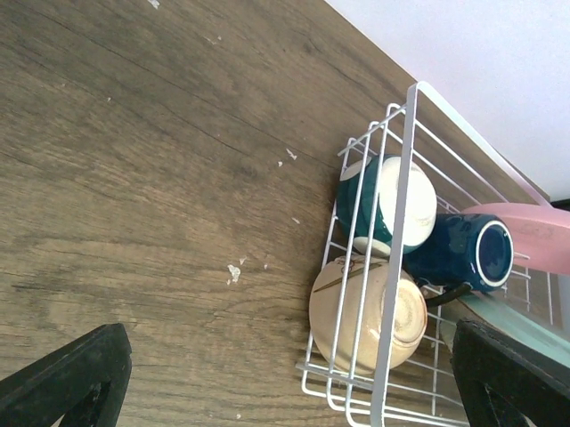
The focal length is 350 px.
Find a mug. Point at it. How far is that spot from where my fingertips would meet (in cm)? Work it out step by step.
Where the fingertips would meet: pixel (290, 343), depth: about 9.5 cm
Mug: pixel (466, 255), depth: about 35.1 cm
Forward = object depth - fingertip depth = 35.1 - 9.5 = 25.6 cm
Right of the fingertips: about 17.9 cm
Down from the fingertips: about 0.5 cm
Total distance = sqrt(forward^2 + right^2 + down^2) = sqrt(25.6^2 + 17.9^2 + 0.5^2) = 31.2 cm
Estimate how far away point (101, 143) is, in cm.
25.8
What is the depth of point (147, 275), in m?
0.260
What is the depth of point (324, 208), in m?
0.381
